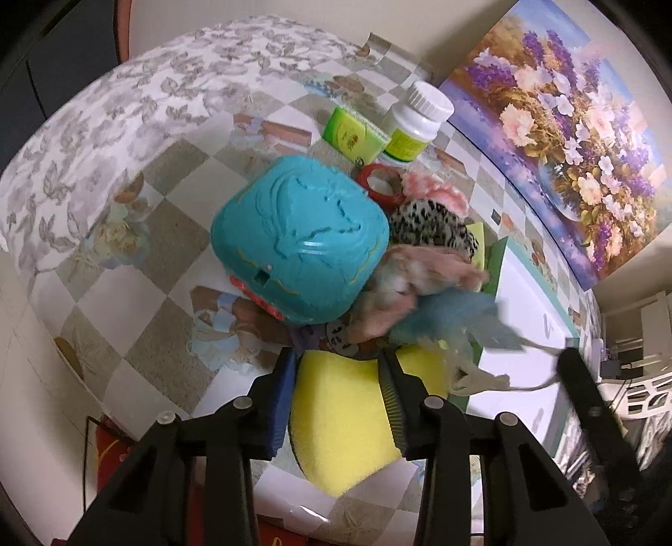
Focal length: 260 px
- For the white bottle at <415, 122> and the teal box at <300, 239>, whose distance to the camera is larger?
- the white bottle
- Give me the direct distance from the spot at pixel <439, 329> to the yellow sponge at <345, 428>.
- 6.8 cm
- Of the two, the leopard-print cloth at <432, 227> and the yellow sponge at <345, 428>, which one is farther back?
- the leopard-print cloth
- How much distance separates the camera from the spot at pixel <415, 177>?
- 23.5 cm
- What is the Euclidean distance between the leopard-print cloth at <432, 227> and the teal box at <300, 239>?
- 11.6 cm
